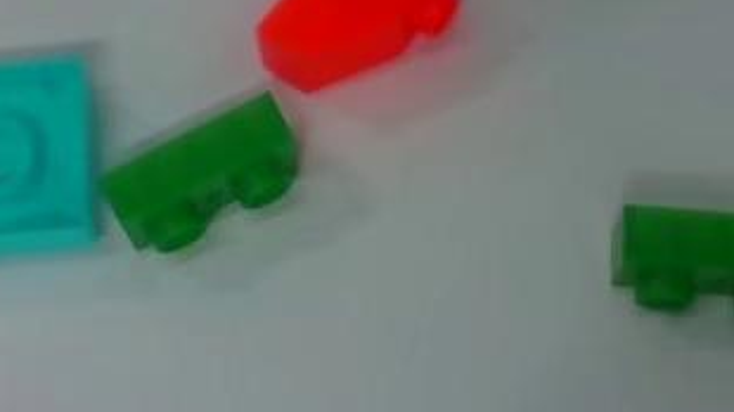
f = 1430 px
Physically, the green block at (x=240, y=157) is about 3.1cm in length.
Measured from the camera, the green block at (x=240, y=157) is 23.3cm away.
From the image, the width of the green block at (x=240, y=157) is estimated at 1.4cm.
